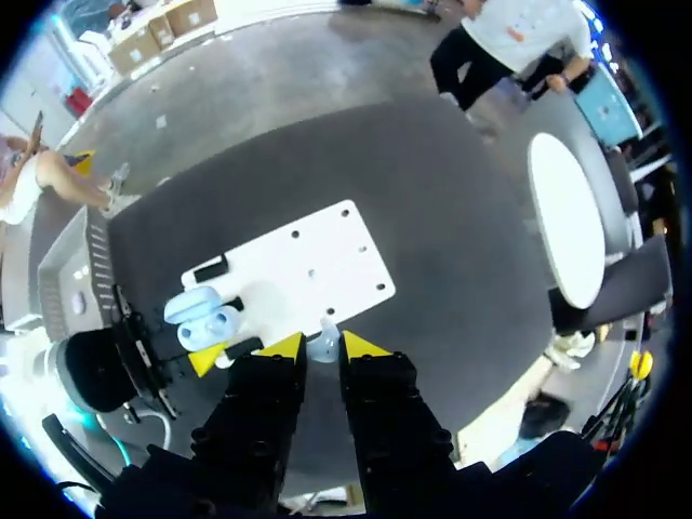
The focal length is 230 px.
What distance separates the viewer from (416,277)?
1.101 feet

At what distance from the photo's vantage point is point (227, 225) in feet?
1.083

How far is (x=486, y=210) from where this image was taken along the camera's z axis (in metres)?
0.363

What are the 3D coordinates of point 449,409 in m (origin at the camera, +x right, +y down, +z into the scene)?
(0.210, 0.282, 0.299)

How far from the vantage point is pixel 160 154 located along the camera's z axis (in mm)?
1096

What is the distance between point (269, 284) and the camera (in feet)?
1.032

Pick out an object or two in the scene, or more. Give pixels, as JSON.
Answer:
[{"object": "small pale earbud", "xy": [328, 341]}]

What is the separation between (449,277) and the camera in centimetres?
33.8

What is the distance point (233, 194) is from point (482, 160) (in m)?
0.492

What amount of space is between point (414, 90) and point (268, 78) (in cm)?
105.5

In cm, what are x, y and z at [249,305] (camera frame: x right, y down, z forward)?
(-11.9, 7.6, 30.8)

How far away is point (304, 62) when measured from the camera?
128.0cm

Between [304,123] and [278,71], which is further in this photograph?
[278,71]

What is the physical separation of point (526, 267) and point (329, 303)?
1.347ft

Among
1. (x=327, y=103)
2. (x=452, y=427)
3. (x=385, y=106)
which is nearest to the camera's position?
(x=452, y=427)

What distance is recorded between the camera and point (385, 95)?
1.256 meters

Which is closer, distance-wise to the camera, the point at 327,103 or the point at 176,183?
the point at 176,183

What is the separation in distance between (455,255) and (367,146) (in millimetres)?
241
